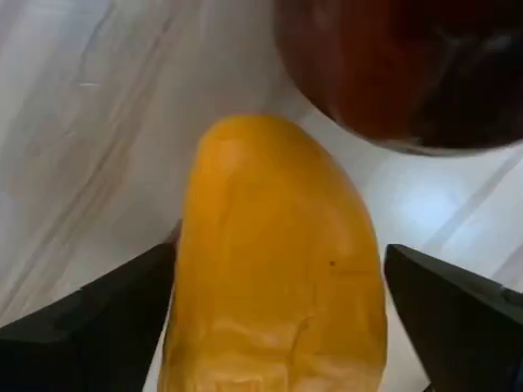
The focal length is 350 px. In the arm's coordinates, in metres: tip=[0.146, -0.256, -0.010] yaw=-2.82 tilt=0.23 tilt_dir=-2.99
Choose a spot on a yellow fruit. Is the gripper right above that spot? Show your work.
Yellow fruit: at (277, 327)
Where the gripper would land: (284, 260)
Error right in the picture ≈ -0.011 m
Error up in the picture ≈ 0.002 m
Picture right, in the arm's axes = (cos(yaw), sin(yaw)) = (cos(-2.82), sin(-2.82)) = (-0.949, -0.316)
Picture up, in the arm's axes = (-sin(yaw), cos(yaw)) = (0.316, -0.949)
Move = error right × picture right + error up × picture up = -0.011 × (-0.949, -0.316) + 0.002 × (0.316, -0.949) = (0.011, 0.002) m
Target = tip + move = (0.146, -0.256) + (0.011, 0.002) = (0.157, -0.254) m
Length of the move = √(0.011² + 0.002²) = 0.011 m
Lined up (within 0.02 m)? 0.011 < 0.02, so yes
